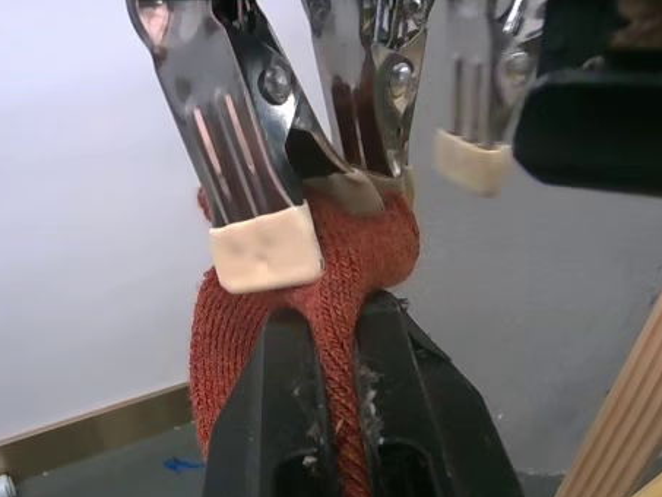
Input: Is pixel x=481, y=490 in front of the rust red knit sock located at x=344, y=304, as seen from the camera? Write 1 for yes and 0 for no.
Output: 1
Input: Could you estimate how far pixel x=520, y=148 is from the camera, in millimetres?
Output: 84 millimetres
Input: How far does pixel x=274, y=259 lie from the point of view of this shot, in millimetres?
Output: 88 millimetres
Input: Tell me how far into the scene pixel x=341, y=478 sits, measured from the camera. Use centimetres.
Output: 6.5 centimetres
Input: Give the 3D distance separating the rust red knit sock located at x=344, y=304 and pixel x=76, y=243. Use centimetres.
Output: 74.2 centimetres
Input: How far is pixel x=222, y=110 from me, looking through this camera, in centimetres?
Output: 8.4 centimetres
